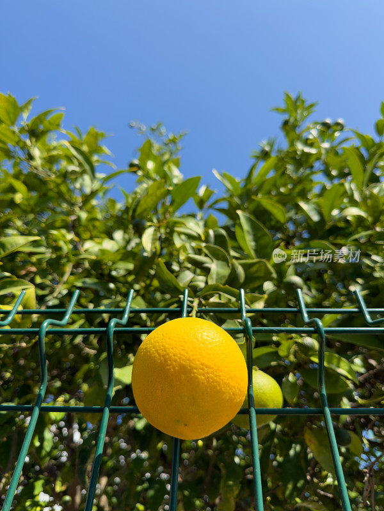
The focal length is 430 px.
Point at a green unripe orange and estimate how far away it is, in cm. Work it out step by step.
Position in the image: (261, 399)
Opposite edges: (247, 428), (271, 377)
Span in pixels = sqrt((271 - 247)^2 + (428 - 377)^2) = 56 px
Physical span ≈ 4.8 cm
Depth = focal length * physical span / span in pixels = 430 * 4.8 / 56 = 36.9 cm
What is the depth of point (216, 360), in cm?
29.7
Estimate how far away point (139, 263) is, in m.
0.515
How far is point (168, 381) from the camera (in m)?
0.291
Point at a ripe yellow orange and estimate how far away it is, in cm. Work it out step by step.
Position in the image: (189, 377)
Opposite edges: (187, 439), (191, 317)
Span in pixels = sqrt((191 - 187)^2 + (439 - 317)^2) = 122 px
Physical span ≈ 8.3 cm
Depth = focal length * physical span / span in pixels = 430 * 8.3 / 122 = 29.3 cm
